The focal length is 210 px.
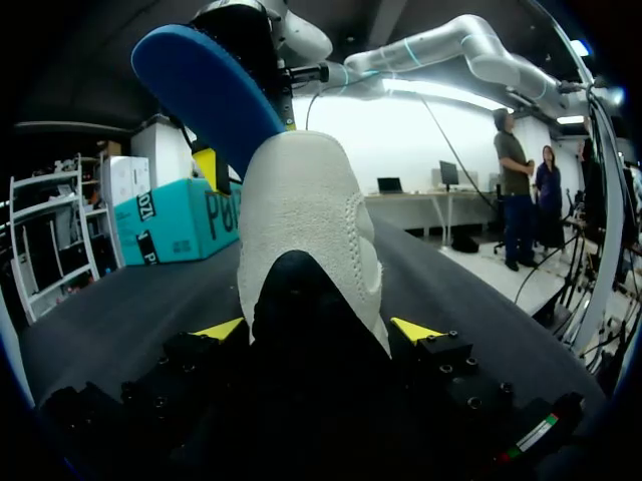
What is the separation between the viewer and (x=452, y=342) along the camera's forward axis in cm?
6.4

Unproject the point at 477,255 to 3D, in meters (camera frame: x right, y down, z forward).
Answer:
(2.010, 0.115, 2.149)

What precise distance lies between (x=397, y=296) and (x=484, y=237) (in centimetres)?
368.9

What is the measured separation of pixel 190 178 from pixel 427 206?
3484 millimetres

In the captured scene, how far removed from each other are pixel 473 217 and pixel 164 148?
18.219ft

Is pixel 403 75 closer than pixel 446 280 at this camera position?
No

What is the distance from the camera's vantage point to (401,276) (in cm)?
22.1

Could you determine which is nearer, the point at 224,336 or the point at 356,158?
the point at 224,336

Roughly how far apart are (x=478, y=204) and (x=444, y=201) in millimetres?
850

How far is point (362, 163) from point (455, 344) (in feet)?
10.710

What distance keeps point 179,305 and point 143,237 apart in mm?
289

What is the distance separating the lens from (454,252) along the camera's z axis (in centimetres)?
238.4

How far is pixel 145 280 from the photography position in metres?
0.275

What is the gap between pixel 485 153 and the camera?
2782 millimetres

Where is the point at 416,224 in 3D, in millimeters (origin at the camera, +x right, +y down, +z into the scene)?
(1596, -347, 3226)

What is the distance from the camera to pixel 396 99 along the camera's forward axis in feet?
8.863

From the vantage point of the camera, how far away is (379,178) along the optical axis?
278.5 cm

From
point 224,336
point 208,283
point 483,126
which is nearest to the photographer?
point 224,336

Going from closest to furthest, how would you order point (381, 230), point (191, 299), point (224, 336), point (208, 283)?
point (224, 336) → point (191, 299) → point (208, 283) → point (381, 230)

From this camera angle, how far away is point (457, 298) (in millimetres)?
157

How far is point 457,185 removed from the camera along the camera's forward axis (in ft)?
9.362

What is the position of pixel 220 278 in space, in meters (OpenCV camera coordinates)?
(-0.137, 0.044, 0.266)
